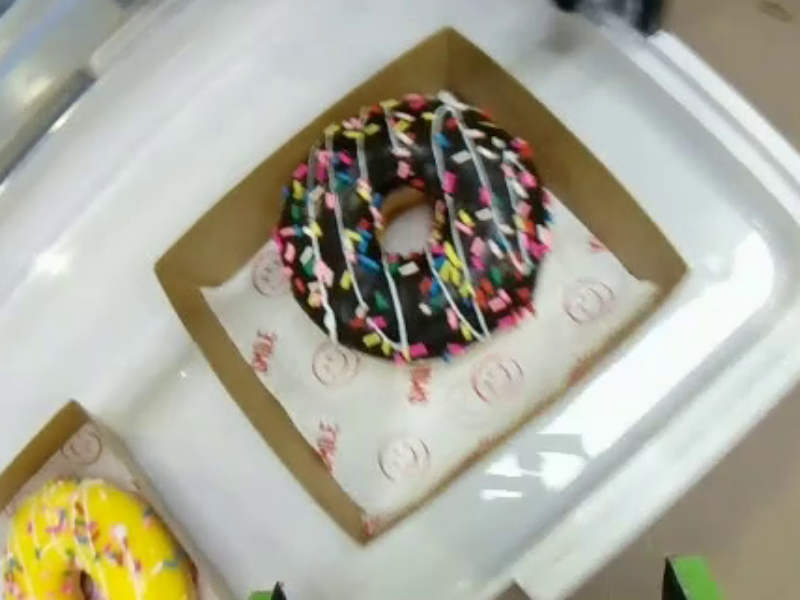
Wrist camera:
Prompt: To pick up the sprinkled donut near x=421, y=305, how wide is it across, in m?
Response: 0.088

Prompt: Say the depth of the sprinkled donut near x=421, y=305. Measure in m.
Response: 0.213

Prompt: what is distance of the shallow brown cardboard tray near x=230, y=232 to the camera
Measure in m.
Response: 0.240

